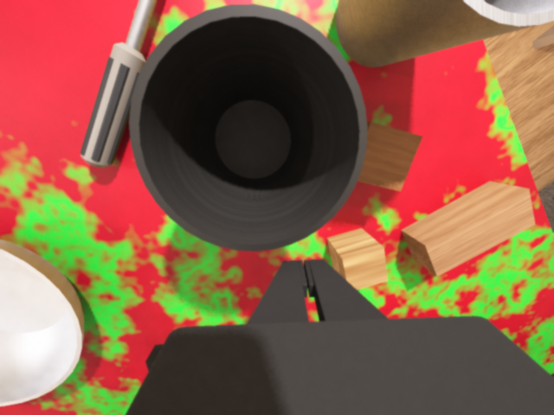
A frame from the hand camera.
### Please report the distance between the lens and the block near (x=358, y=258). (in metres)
0.157 metres

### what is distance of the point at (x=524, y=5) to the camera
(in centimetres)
8.6 centimetres

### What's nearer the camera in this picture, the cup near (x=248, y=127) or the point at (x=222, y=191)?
the point at (x=222, y=191)

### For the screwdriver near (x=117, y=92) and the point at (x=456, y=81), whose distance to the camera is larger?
the point at (x=456, y=81)

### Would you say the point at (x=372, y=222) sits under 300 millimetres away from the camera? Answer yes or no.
yes

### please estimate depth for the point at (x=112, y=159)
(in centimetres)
14.3 centimetres

